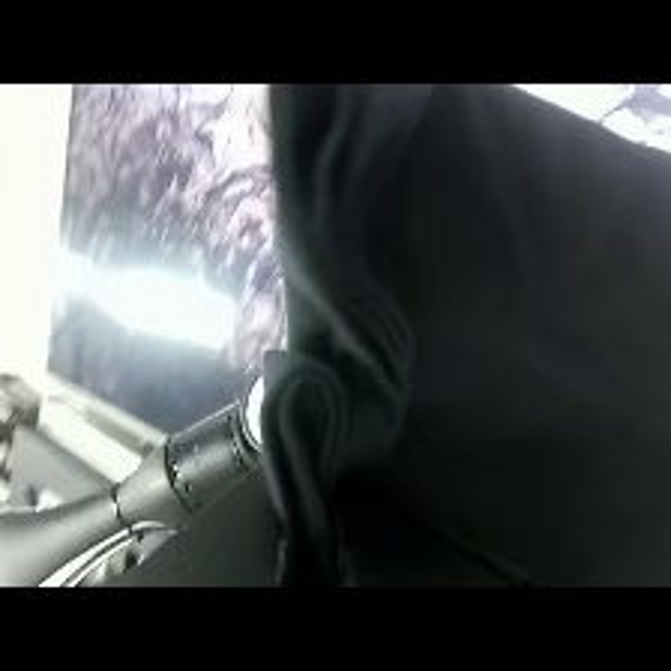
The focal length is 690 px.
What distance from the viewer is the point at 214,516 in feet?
0.400

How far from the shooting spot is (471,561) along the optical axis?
0.105 metres

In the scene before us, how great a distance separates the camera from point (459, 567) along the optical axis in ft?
0.342
